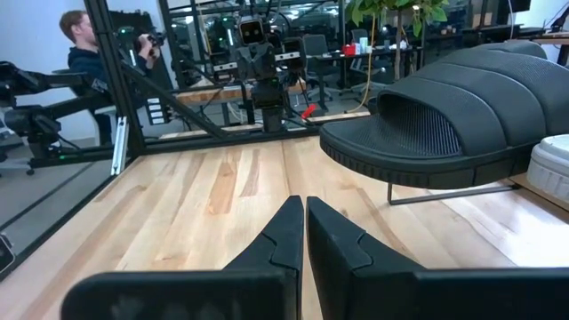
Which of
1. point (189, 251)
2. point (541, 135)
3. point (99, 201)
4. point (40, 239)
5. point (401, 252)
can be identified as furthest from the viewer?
point (99, 201)

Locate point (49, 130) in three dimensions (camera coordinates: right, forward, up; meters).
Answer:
(-0.595, 0.731, 0.070)

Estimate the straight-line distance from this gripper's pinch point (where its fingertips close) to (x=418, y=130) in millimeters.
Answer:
129

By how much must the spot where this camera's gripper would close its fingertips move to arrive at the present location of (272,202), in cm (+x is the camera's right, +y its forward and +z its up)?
(-2.7, 36.6, -5.4)

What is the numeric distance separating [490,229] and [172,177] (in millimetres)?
556

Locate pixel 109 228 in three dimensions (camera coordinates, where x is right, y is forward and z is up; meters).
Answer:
(-0.267, 0.444, -0.110)

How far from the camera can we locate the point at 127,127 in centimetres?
71.4

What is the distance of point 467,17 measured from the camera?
3735 millimetres

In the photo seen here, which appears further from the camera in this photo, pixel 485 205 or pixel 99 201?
pixel 99 201

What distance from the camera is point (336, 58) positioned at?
4181 mm

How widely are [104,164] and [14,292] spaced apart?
1.433ft

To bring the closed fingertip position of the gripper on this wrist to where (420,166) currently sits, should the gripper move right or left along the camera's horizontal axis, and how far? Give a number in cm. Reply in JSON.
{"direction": "right", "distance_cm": 6.9}

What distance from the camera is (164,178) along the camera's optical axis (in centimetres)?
60.9

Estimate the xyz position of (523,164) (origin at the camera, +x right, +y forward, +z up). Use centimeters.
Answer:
(14.0, 16.6, -0.4)

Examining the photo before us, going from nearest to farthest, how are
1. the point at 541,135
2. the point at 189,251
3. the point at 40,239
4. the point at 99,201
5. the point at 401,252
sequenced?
the point at 541,135 → the point at 401,252 → the point at 189,251 → the point at 40,239 → the point at 99,201

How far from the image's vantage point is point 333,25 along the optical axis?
4.20 metres

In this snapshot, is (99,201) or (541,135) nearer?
(541,135)

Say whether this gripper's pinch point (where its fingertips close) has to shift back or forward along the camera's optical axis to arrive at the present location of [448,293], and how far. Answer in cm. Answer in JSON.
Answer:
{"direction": "back", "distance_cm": 7.3}

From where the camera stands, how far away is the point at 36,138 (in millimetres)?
718

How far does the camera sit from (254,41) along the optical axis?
55.8cm

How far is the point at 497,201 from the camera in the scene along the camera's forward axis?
0.41 metres

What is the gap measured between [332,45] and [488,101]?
4.45 meters

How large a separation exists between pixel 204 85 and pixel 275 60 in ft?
4.73

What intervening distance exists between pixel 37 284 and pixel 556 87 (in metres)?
0.52

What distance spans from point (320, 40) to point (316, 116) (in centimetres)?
370.5

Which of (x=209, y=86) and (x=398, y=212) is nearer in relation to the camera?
(x=398, y=212)

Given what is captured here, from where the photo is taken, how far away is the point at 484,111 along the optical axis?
0.17 meters
